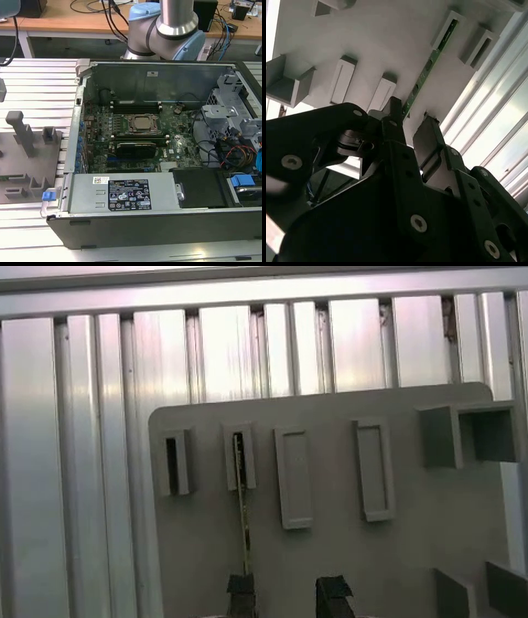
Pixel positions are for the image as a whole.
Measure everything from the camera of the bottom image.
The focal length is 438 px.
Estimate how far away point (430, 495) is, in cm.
25.8
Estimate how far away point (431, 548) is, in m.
0.26
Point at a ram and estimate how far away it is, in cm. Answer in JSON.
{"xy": [242, 510], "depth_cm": 25.0}
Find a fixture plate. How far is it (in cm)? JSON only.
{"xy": [348, 559], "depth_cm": 25.5}
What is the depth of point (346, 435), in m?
0.26
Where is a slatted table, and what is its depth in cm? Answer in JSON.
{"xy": [19, 486], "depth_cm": 26.1}
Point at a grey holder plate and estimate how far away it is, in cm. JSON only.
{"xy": [405, 542], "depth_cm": 25.6}
